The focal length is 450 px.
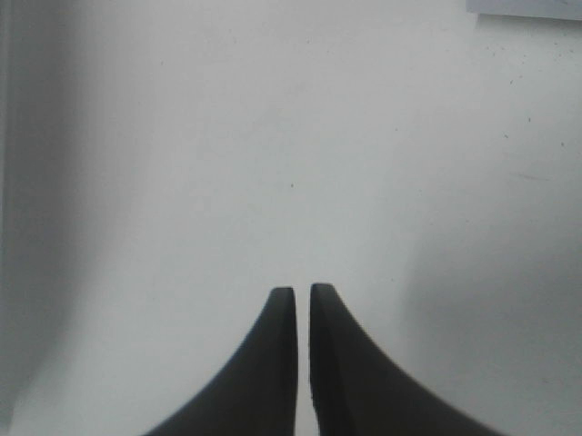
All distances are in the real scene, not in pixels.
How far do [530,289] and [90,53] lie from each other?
27.8 cm

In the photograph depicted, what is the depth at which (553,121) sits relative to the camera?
8.05 inches

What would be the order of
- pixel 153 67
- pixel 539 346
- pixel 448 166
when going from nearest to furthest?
1. pixel 539 346
2. pixel 448 166
3. pixel 153 67

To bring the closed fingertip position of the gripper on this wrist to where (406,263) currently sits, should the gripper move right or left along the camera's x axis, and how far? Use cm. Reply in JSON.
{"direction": "right", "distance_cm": 5.2}

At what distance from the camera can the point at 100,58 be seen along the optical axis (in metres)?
0.284

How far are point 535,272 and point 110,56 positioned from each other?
261mm

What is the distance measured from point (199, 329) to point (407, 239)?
0.112 meters

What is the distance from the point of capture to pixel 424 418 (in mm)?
65

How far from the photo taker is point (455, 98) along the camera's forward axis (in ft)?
0.714

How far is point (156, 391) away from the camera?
0.755 ft

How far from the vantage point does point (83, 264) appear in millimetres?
257

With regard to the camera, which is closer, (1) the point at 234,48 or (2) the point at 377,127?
(2) the point at 377,127

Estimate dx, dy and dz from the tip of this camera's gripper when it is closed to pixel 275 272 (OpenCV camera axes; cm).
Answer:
(-0.8, 0.3, 10.4)

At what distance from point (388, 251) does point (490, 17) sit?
0.403ft

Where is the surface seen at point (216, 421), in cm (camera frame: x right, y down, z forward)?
(-1.0, 3.0, 6.2)

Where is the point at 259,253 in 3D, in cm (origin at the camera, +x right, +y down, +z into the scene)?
(-1.6, 2.6, 22.8)

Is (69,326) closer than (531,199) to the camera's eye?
No

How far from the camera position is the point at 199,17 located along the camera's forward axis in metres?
0.267

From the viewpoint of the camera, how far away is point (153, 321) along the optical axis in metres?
0.238

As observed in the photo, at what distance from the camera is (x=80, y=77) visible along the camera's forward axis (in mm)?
286

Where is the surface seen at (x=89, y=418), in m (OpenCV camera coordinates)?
(-0.105, 0.112, 0.238)

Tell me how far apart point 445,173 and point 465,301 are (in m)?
0.058

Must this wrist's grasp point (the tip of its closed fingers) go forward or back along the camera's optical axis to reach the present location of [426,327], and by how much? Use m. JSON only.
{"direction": "forward", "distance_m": 0.081}

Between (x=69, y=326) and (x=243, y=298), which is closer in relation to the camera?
(x=243, y=298)

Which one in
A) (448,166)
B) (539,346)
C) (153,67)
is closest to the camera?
(539,346)

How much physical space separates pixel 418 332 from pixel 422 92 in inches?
4.47

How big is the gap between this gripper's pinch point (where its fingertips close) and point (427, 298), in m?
0.103
